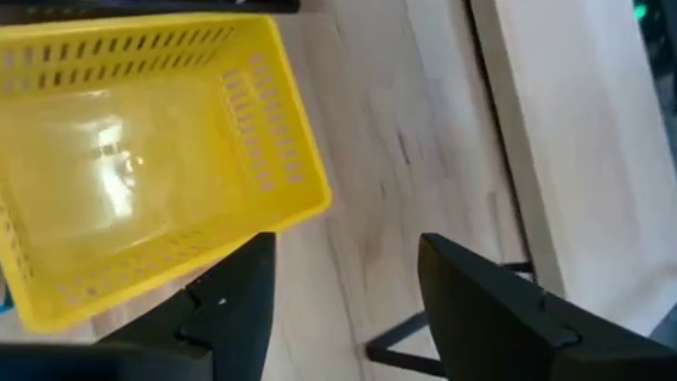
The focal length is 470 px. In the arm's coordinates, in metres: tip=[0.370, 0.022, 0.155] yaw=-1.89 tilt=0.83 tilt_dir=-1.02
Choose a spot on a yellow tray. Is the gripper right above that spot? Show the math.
Yellow tray: at (127, 119)
Spot straight below the gripper: (172, 265)
Offset right in the image ≈ -0.015 m
Offset up in the image ≈ 0.079 m
Image right, in the arm's axes = (cos(yaw), sin(yaw)) = (cos(-1.89), sin(-1.89)) = (-0.314, -0.949)
Image up, in the arm's axes = (-sin(yaw), cos(yaw)) = (0.949, -0.314)
Move = offset right × image right + offset up × image up = -0.015 × (-0.314, -0.949) + 0.079 × (0.949, -0.314) = (0.080, -0.011) m
Target = tip + move = (0.370, 0.022) + (0.080, -0.011) = (0.450, 0.011) m
Length of the move = √(0.080² + (-0.011)²) = 0.081 m
Lined up (within 0.02 m)? 0.081 ≥ 0.02, so no
